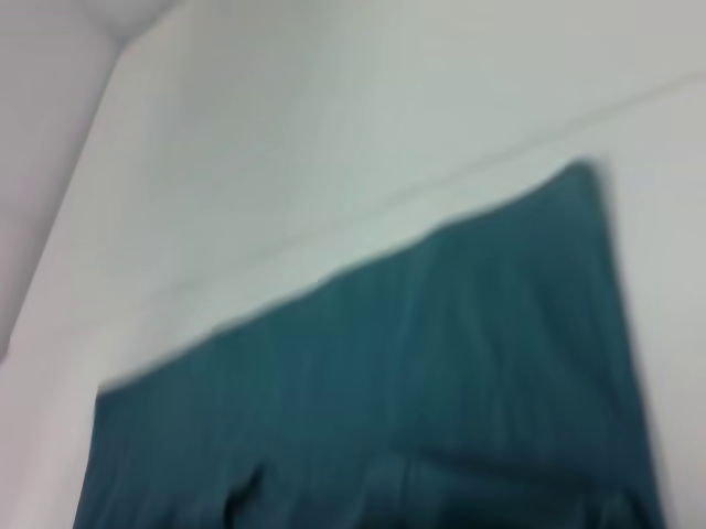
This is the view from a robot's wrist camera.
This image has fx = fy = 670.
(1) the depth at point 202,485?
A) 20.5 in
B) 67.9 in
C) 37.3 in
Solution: A
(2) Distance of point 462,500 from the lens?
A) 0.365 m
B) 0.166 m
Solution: A
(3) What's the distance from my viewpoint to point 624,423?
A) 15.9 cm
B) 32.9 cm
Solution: B
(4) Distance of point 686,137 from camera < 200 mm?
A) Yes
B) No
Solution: B
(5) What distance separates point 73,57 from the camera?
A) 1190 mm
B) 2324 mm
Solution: A
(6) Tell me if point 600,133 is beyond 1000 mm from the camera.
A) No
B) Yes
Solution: A
